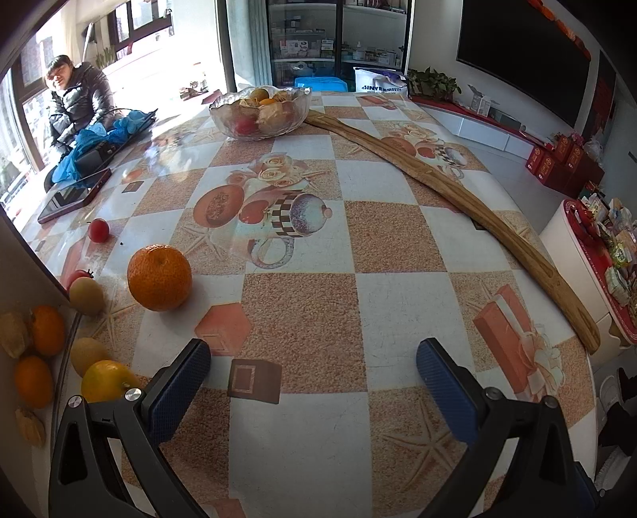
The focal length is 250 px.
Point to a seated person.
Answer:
[76, 100]

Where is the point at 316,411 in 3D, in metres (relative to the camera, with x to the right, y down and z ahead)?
(0.002, 0.062, 0.096)

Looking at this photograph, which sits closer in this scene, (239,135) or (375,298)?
(375,298)

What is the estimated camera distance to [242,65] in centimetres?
94.8

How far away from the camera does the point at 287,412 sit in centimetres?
9.6

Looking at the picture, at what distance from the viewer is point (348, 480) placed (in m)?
0.077

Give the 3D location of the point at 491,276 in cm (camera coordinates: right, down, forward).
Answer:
(12.4, 0.4, 13.7)

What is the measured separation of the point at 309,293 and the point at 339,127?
0.719 feet

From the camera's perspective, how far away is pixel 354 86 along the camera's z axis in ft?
4.072

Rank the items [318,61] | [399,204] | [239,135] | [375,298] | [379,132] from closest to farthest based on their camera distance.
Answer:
[375,298]
[399,204]
[239,135]
[379,132]
[318,61]

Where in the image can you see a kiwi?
(86, 296)

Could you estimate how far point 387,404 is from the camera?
9.7 centimetres

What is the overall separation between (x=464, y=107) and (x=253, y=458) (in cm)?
232.4

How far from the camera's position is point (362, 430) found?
0.297ft

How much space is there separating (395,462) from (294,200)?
0.581 feet

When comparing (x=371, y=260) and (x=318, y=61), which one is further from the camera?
(x=318, y=61)

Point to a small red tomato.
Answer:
(98,230)

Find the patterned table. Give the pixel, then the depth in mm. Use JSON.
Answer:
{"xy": [390, 239], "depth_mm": 155}

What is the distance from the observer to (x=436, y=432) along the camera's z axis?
3.41 inches

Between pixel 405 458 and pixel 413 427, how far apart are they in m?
0.016

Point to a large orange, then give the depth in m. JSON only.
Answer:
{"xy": [159, 278], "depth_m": 0.105}

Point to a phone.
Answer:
(74, 195)

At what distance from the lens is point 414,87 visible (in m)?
1.380
